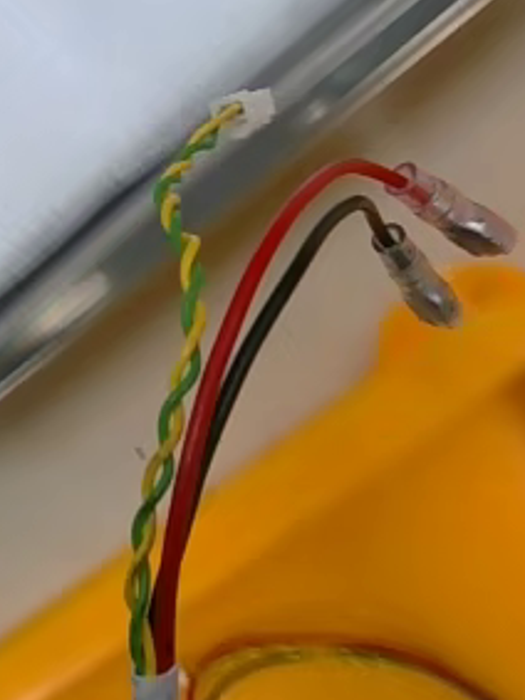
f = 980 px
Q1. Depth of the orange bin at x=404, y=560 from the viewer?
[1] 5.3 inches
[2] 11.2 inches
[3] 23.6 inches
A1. [2] 11.2 inches

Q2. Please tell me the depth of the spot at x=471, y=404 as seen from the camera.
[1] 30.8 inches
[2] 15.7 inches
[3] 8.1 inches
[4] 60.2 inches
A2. [3] 8.1 inches

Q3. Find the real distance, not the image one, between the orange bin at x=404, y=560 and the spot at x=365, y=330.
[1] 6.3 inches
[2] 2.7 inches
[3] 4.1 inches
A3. [2] 2.7 inches

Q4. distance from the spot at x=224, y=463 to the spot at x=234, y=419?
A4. 0.5 inches

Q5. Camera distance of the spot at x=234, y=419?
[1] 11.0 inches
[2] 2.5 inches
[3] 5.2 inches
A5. [1] 11.0 inches

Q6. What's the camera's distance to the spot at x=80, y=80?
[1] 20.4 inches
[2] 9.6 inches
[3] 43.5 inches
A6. [2] 9.6 inches

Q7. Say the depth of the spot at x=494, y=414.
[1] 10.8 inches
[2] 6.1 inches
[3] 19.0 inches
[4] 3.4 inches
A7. [1] 10.8 inches

